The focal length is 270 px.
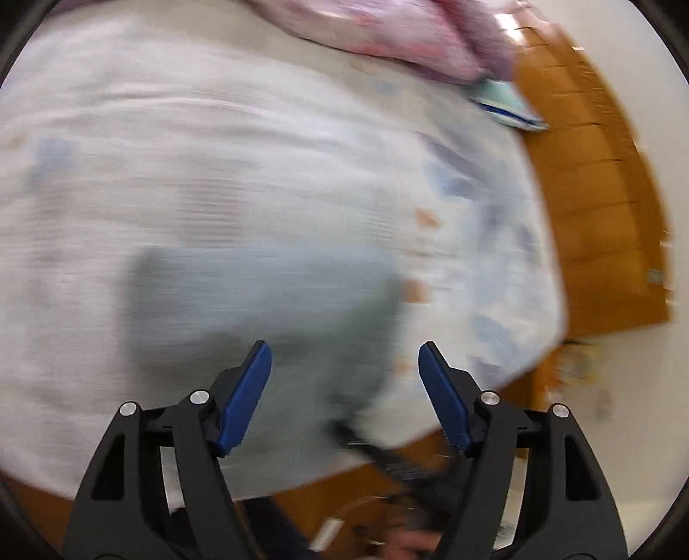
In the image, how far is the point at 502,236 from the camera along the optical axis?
515 mm

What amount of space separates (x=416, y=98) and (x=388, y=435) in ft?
1.955

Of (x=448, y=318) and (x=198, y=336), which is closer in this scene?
(x=198, y=336)

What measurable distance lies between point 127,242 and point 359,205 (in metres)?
0.255

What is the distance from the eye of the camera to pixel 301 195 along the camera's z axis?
271mm

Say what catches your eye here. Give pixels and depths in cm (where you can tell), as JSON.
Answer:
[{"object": "quilt", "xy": [387, 30]}, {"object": "bed", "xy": [215, 150], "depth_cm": 22.5}, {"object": "garment", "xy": [258, 310], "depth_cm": 23.1}]

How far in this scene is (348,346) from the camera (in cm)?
27.6

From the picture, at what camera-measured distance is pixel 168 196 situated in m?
0.198

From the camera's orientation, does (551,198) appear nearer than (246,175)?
No

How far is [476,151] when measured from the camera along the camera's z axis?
531mm

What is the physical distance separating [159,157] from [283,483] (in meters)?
0.357

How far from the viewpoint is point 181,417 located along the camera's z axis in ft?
0.198

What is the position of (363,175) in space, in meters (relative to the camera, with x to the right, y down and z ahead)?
(0.025, -0.130, 0.321)

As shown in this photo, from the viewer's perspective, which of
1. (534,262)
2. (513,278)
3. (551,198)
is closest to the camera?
(513,278)

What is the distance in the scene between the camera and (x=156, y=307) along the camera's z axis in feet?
0.602

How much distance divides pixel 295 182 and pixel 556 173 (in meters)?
0.999

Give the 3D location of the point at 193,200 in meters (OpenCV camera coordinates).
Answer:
(-0.141, -0.073, 0.211)

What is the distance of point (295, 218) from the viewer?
26.4 centimetres
